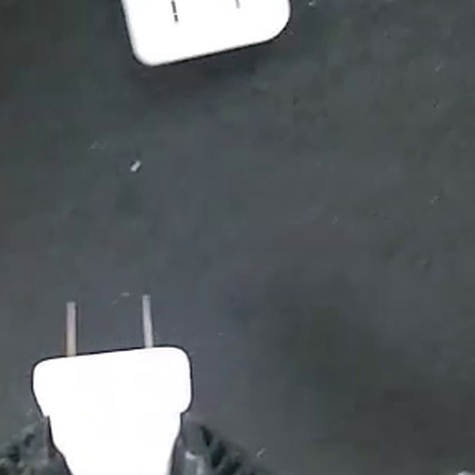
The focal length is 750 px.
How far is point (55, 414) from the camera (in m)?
0.125
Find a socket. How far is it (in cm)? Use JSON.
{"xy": [202, 2], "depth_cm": 14.3}
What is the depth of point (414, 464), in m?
0.216
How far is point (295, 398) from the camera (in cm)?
20.7
